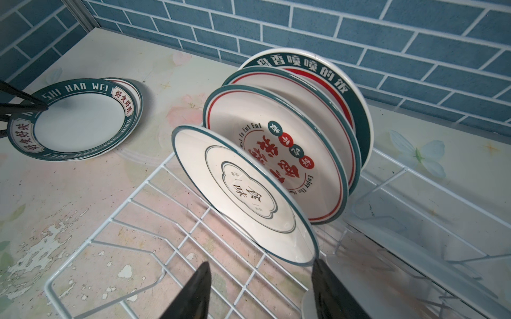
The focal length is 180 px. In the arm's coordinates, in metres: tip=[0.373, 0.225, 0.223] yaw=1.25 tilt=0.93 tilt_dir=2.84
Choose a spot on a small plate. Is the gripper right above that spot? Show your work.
Small plate: at (229, 177)
Going straight down, the gripper lands at: (261, 265)
Gap right in the image ≈ -0.035 m
Gap up in the image ≈ 0.085 m
Image right, in the arm's axes = (cos(yaw), sin(yaw)) = (cos(1.25), sin(1.25)) = (0.315, 0.949)
Image up, in the arm's axes = (-sin(yaw), cos(yaw)) = (-0.949, 0.315)
Move = gap right × image right + gap up × image up = -0.035 × (0.315, 0.949) + 0.085 × (-0.949, 0.315) = (-0.092, -0.006) m
New position = tip + move = (0.373, 0.225) + (-0.092, -0.006) = (0.281, 0.219) m
Distance to move = √((-0.092)² + (-0.006)²) = 0.092 m
Lined up (within 0.02 m)? 0.092 ≥ 0.02, so no
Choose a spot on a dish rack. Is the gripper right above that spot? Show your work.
Dish rack: at (171, 221)
Going straight down, the gripper lands at: (261, 265)
Gap right in the image ≈ -0.156 m
Gap up in the image ≈ 0.065 m
Image right, in the arm's axes = (cos(yaw), sin(yaw)) = (cos(1.25), sin(1.25)) = (0.315, 0.949)
Image up, in the arm's axes = (-sin(yaw), cos(yaw)) = (-0.949, 0.315)
Move = gap right × image right + gap up × image up = -0.156 × (0.315, 0.949) + 0.065 × (-0.949, 0.315) = (-0.111, -0.128) m
New position = tip + move = (0.373, 0.225) + (-0.111, -0.128) = (0.262, 0.097) m
Distance to move = √((-0.111)² + (-0.128)²) = 0.169 m
Lined up (within 0.02 m)? 0.169 ≥ 0.02, so no
